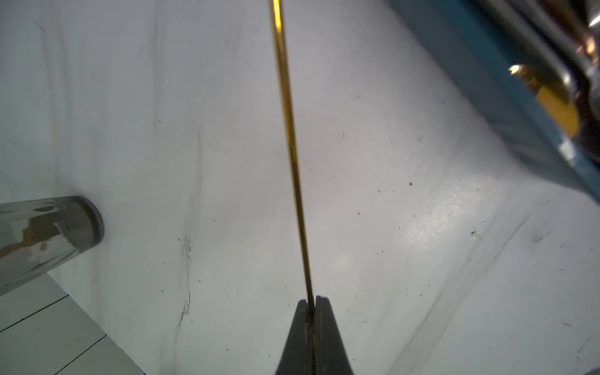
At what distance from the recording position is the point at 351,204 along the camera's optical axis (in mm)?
174

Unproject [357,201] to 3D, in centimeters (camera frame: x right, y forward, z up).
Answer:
(3.8, 17.2, -1.0)

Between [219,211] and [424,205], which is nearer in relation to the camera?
[424,205]

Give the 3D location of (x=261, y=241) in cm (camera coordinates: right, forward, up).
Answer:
(-4.7, 19.9, -4.7)

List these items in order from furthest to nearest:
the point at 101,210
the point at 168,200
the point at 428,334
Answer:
1. the point at 101,210
2. the point at 168,200
3. the point at 428,334

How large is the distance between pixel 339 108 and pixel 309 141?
3.2cm

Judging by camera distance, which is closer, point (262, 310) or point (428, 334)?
point (428, 334)

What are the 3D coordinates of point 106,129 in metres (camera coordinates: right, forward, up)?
(-0.200, 0.206, 0.054)

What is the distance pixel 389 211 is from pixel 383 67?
99 millimetres

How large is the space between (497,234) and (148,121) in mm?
305

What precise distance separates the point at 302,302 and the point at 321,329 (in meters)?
0.019

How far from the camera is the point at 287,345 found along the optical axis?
0.065 m

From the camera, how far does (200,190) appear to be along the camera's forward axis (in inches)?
7.89

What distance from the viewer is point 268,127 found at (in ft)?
0.570

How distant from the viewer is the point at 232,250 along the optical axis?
0.683 ft

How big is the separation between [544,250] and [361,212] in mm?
132

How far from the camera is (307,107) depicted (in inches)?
6.43

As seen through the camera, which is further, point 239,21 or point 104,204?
point 104,204

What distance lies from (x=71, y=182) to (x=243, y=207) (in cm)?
20.4

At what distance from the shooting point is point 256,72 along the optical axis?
166 millimetres

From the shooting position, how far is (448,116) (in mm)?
145

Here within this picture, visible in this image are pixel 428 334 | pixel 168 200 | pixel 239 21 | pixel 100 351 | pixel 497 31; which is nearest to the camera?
pixel 497 31

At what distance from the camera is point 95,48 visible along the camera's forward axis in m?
0.189
